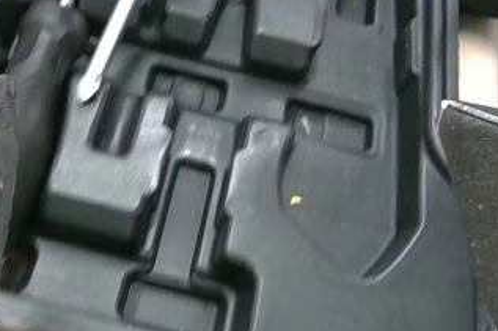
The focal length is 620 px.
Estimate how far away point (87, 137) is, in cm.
17.3
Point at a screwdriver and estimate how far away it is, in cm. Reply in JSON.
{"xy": [52, 38], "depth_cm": 18.8}
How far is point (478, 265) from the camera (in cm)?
9.0
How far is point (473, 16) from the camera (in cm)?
23.4
